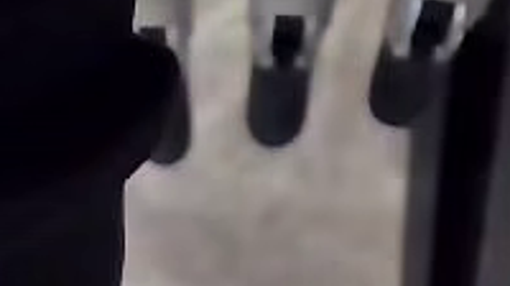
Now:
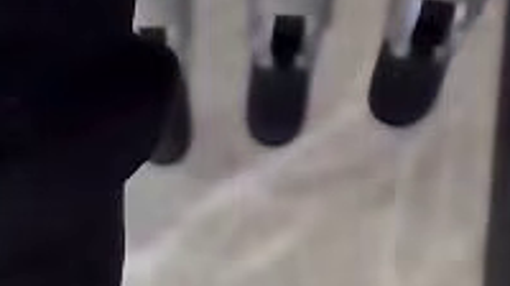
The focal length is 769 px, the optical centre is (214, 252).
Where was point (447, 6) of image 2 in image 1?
on the gripper
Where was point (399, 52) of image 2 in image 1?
on the gripper
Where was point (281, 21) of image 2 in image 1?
on the gripper
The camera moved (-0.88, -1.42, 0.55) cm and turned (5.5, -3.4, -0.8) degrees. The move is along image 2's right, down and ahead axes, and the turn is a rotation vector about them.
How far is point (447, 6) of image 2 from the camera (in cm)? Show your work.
In image 1: it moves with the camera, so can't triangulate
Estimated depth ≈ 14.3 cm
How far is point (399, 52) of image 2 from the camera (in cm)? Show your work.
In image 1: it moves with the camera, so can't triangulate
Estimated depth ≈ 16.0 cm
